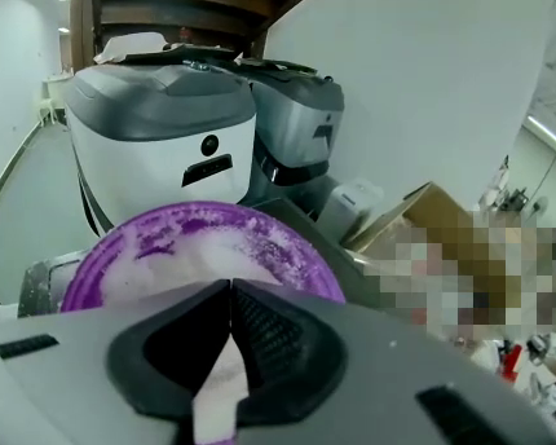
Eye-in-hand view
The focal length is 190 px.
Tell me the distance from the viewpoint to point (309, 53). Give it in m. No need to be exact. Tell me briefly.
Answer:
About 0.99 m from the camera.
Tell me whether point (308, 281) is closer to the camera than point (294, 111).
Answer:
Yep
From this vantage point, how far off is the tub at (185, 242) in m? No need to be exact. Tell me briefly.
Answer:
The camera is 0.16 m from the tub at (185, 242).
